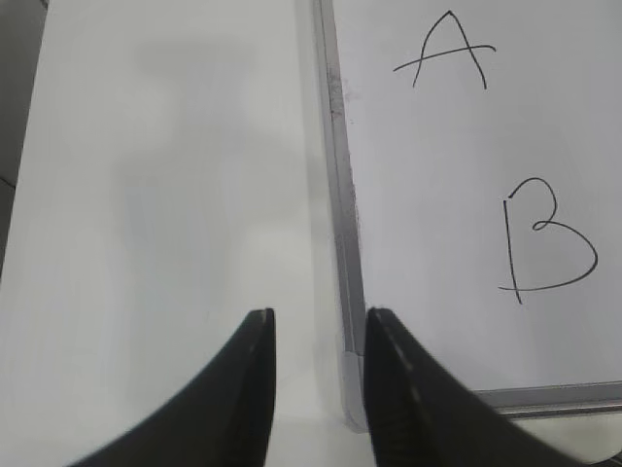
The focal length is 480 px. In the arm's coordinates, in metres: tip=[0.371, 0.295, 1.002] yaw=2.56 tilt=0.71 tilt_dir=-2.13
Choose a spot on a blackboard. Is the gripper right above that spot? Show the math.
Blackboard: pixel (347, 224)
Where the gripper would land: (318, 372)
Error right in the picture ≈ 0.022 m
Error up in the picture ≈ 0.114 m
Picture right, in the arm's axes = (cos(yaw), sin(yaw)) = (cos(2.56), sin(2.56)) = (-0.836, 0.549)
Picture up, in the arm's axes = (-sin(yaw), cos(yaw)) = (-0.549, -0.836)
Move = error right × picture right + error up × picture up = 0.022 × (-0.836, 0.549) + 0.114 × (-0.549, -0.836) = (-0.081, -0.083) m
Goal = tip + move = (0.371, 0.295) + (-0.081, -0.083) = (0.290, 0.212) m
Distance to move = √((-0.081)² + (-0.083)²) = 0.116 m
Lined up (within 0.02 m)? 0.116 ≥ 0.02, so no
